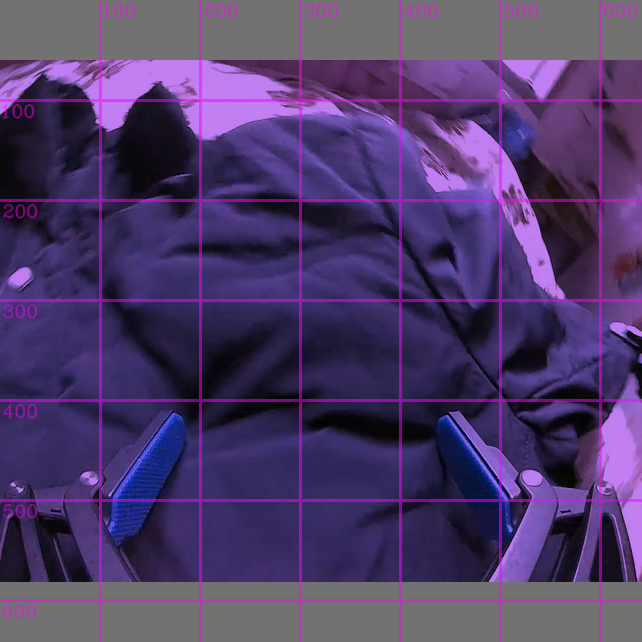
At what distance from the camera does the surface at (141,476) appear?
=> Around 68 mm.
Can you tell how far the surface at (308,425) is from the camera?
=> Around 104 mm.
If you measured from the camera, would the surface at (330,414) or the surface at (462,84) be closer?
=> The surface at (330,414).
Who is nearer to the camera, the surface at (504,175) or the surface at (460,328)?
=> The surface at (460,328).
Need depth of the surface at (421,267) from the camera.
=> Around 121 mm.
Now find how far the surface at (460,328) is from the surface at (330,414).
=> Around 65 mm.
